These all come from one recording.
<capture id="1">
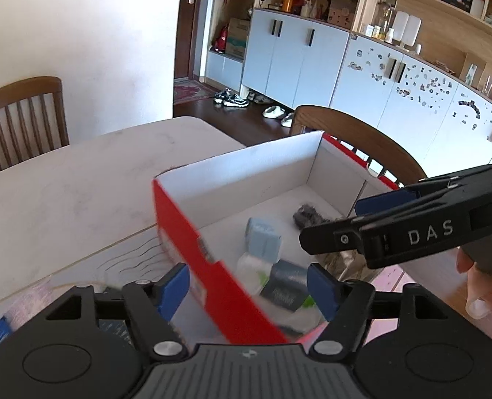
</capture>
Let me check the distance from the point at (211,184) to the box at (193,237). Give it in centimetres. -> 11.1 cm
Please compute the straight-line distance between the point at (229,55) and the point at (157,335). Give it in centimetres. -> 290.7 cm
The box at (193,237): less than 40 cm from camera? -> yes
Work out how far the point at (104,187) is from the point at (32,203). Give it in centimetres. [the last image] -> 13.6 cm
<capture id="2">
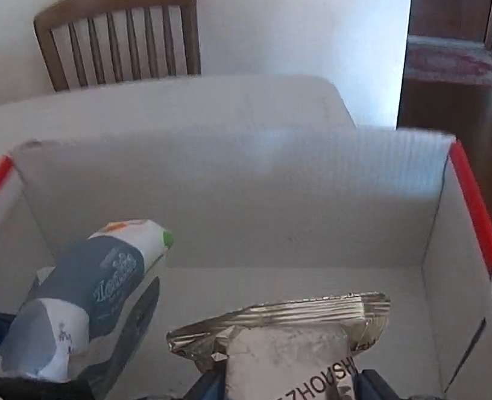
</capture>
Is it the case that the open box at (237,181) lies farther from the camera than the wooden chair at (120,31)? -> no
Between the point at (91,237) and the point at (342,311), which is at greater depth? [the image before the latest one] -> the point at (91,237)
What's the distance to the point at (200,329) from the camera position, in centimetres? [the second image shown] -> 15.0 cm
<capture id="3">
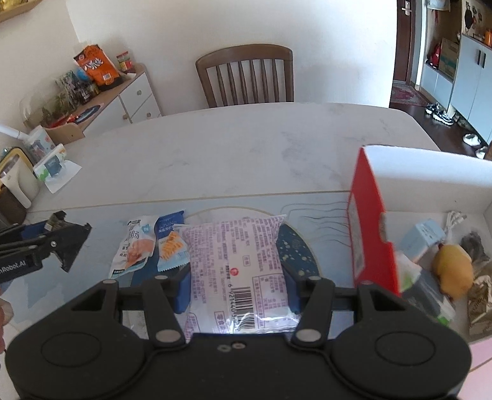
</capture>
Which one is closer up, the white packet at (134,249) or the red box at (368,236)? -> the red box
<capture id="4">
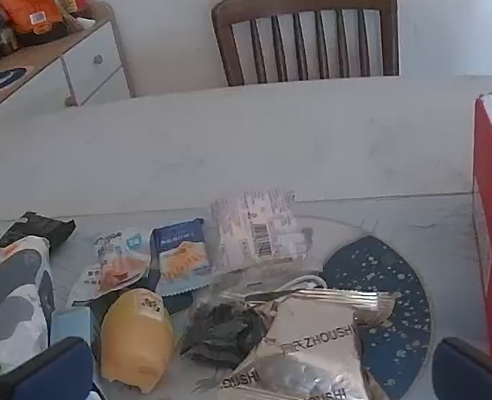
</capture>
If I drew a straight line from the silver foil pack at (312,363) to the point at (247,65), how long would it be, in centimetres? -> 117.6 cm
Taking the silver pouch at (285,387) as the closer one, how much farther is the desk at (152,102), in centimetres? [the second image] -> 39.6 cm
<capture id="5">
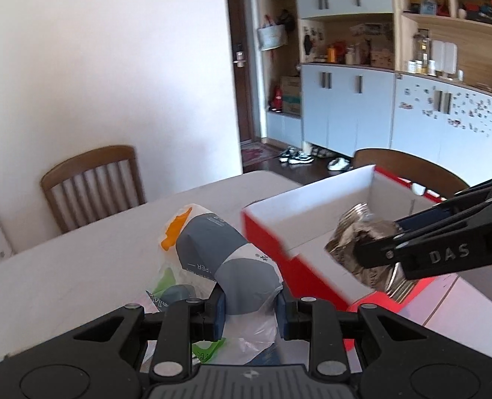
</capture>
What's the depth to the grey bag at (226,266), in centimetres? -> 13.6 cm
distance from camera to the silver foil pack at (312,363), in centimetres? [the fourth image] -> 27.6 cm
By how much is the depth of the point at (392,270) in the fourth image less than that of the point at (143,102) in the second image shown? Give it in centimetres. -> 13.1 cm
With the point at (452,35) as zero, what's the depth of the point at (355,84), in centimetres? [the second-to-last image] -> -54.8 cm
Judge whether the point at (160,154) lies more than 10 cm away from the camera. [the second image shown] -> yes
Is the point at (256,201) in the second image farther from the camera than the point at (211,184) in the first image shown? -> no
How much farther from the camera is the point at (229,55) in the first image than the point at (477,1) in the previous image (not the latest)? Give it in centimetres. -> 134.1 cm
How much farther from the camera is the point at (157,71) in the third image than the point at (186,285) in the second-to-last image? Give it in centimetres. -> 64.8 cm
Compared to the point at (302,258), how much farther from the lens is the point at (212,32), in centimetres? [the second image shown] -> 86.7 cm
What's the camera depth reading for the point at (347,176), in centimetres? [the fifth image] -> 46.1 cm
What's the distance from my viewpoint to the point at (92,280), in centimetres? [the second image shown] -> 16.8 cm
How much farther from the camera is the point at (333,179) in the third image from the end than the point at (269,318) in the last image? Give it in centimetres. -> 22.9 cm
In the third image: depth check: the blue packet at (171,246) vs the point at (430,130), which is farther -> the point at (430,130)
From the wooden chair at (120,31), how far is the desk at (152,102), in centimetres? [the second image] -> 75.0 cm
